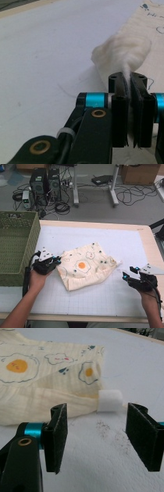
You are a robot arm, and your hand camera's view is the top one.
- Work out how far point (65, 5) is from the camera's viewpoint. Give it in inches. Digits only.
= 12.5
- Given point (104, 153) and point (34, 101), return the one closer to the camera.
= point (104, 153)
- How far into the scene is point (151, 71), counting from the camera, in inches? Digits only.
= 6.8
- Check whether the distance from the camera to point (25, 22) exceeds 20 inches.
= nope
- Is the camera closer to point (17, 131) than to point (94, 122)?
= nope
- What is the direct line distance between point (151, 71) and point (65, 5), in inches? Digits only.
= 8.7
